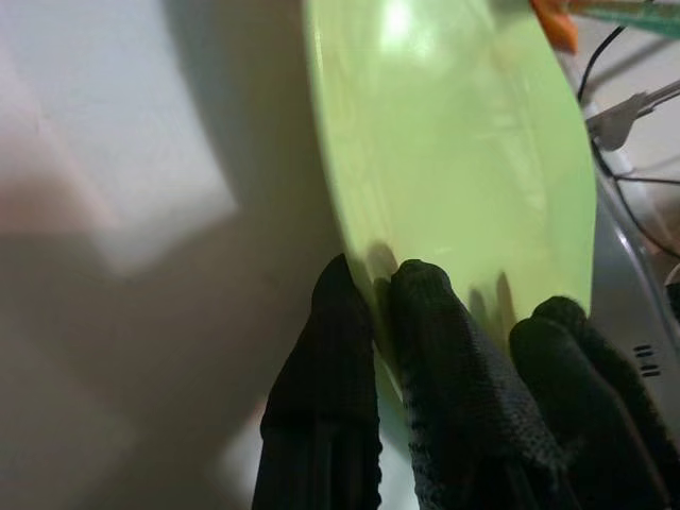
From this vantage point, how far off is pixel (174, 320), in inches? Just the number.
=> 3.2
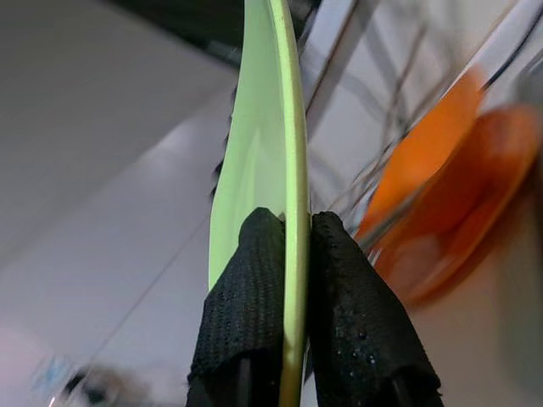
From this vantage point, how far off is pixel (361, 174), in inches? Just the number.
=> 23.7
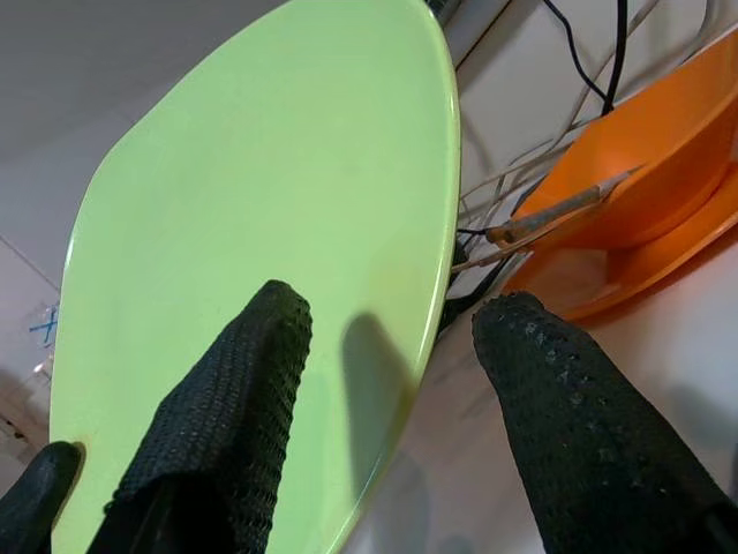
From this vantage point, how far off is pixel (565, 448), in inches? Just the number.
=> 2.6
